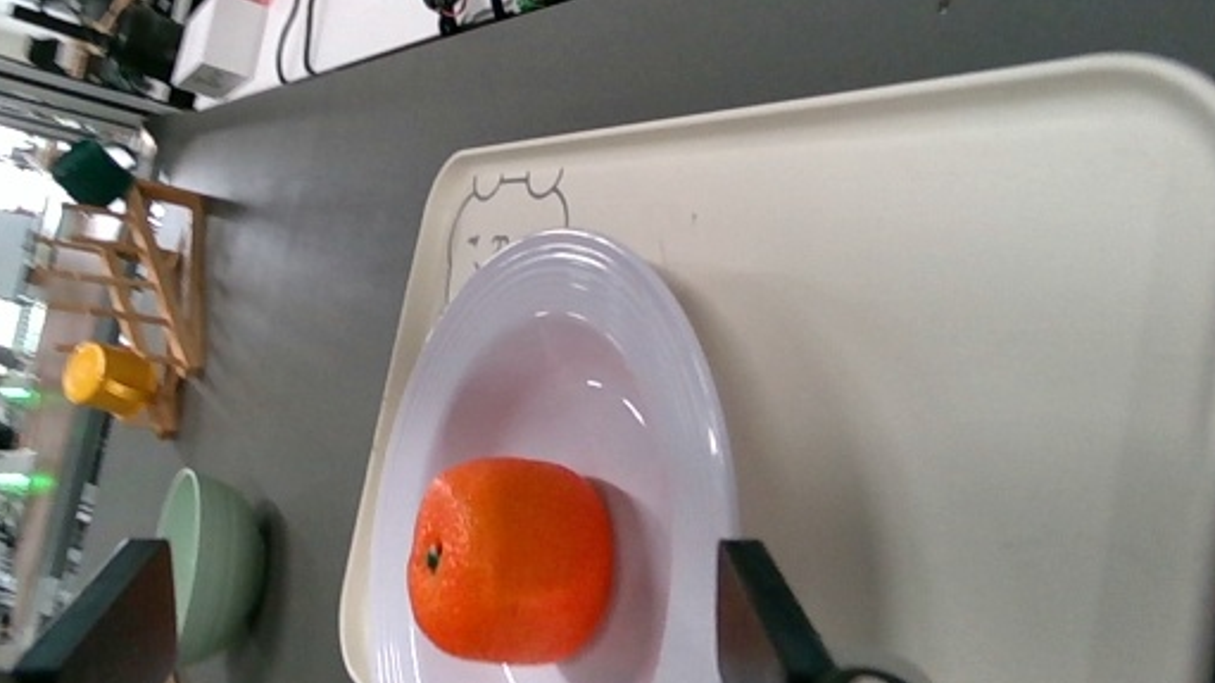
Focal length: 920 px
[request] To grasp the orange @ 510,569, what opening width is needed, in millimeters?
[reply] About 67 millimeters
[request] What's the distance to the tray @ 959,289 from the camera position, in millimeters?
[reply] About 227 millimeters
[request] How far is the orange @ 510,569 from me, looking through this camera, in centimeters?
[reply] About 28.6 centimeters
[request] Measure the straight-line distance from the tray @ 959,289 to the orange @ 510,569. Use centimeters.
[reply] About 15.4 centimeters
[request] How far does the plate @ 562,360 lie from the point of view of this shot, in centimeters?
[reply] About 37.3 centimeters
